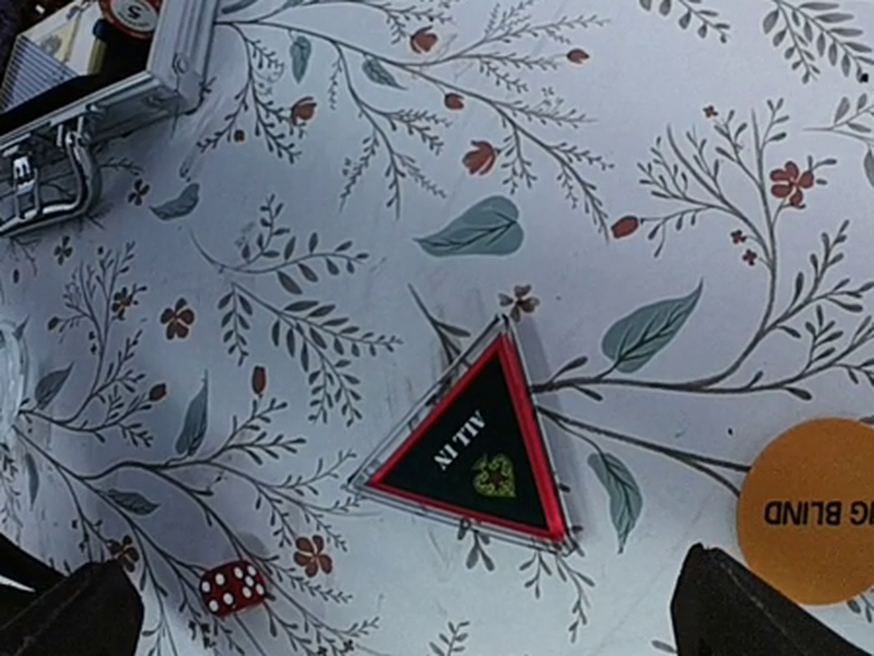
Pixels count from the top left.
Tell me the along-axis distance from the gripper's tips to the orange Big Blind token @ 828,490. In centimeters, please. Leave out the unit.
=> 3.6
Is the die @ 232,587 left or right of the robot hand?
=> left
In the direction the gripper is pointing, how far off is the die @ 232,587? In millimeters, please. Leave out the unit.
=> 65
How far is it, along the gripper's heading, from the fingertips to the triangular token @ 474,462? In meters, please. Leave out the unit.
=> 0.076
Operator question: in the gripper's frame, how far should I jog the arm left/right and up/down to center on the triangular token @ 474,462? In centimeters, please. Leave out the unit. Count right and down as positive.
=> [2.2, 3.9]
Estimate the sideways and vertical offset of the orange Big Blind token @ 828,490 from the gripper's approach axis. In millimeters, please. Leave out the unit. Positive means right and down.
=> [108, 22]
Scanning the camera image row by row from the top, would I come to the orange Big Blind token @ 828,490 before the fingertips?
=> yes
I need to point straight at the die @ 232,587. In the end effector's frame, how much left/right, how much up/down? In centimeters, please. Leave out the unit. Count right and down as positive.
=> [-5.2, 8.5]
